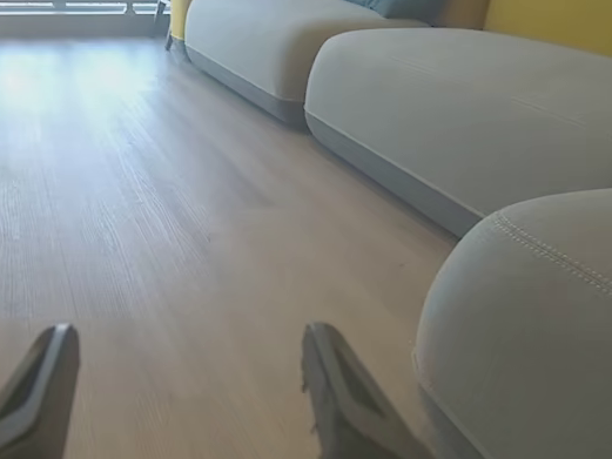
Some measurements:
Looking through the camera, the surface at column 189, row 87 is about 2.29 m away.
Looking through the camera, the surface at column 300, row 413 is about 0.79 m away.
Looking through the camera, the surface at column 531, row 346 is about 0.57 m away.
